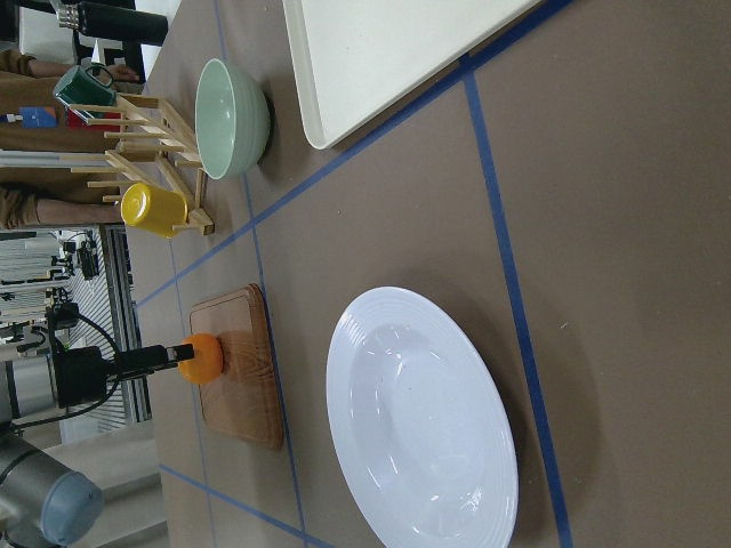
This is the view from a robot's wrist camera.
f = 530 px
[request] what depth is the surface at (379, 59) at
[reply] 43.5 centimetres
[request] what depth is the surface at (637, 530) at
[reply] 29.2 centimetres
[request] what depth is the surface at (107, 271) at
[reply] 182.8 centimetres
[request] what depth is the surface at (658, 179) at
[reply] 26.6 centimetres
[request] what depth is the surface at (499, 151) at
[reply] 34.6 centimetres
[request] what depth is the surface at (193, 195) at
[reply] 87.0 centimetres
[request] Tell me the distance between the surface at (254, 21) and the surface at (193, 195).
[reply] 33.3 centimetres
